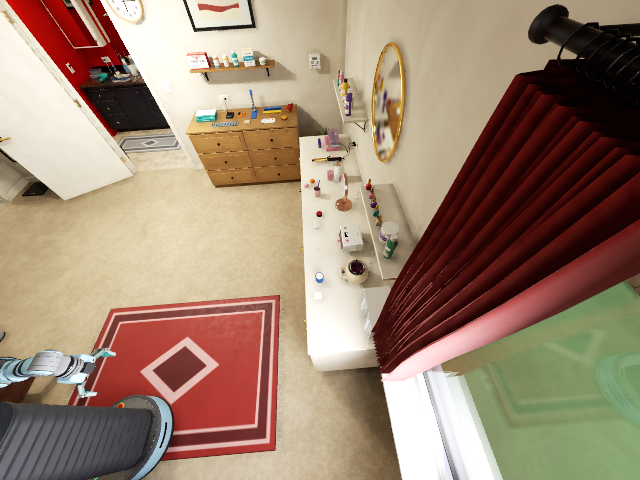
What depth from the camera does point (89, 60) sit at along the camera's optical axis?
396.7 centimetres

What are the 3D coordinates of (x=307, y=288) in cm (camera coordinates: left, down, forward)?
(8.6, 33.4, 166.5)

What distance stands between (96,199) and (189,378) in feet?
9.905

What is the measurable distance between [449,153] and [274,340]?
201.1 centimetres

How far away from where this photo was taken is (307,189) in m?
2.259

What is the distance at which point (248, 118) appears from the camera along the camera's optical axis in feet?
9.465

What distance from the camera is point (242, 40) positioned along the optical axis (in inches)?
99.49

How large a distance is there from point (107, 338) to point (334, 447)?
2.225 meters

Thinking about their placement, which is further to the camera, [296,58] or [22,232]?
[22,232]

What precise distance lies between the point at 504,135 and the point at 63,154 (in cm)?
455.5

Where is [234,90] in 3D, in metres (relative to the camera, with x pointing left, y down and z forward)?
(1.025, -1.793, 2.898)

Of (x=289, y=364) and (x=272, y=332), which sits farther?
(x=272, y=332)

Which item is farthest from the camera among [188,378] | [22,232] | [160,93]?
[22,232]

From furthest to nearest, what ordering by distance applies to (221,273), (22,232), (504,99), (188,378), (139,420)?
(22,232), (221,273), (188,378), (139,420), (504,99)

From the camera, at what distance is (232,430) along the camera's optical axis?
181.9 centimetres

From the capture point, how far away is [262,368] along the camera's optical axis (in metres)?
2.060

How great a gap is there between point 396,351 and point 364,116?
1.723 meters

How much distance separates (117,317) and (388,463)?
2.680 m

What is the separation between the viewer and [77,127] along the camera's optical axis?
298.2 centimetres

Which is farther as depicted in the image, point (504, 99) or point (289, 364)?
point (289, 364)

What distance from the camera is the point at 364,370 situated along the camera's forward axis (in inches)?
79.90

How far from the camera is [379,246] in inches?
46.29

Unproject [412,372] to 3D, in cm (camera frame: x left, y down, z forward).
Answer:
(-35.5, 50.9, 92.8)
